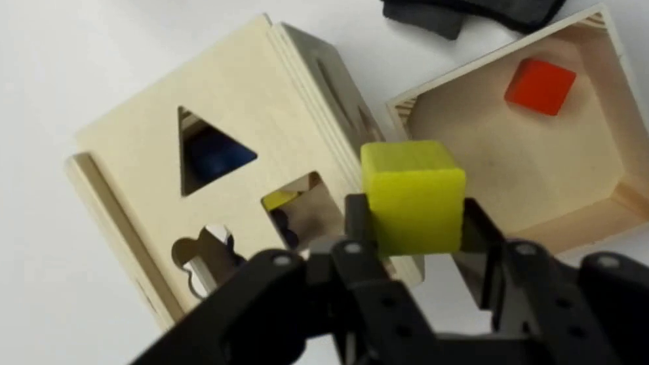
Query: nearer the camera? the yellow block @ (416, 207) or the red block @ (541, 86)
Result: the yellow block
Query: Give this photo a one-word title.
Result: Sorting
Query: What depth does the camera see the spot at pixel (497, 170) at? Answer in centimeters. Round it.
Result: 34cm
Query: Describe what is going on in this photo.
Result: A black gripper holds a yellow block above a wooden shape sorting box with cut-outs in its top. Beside it is an open wooden box with a red block inside, all on a white surface. Something black is partly visible at the top edge.
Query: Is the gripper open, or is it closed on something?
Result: It is closed on a yellow block.
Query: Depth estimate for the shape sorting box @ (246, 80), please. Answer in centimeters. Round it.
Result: 24cm
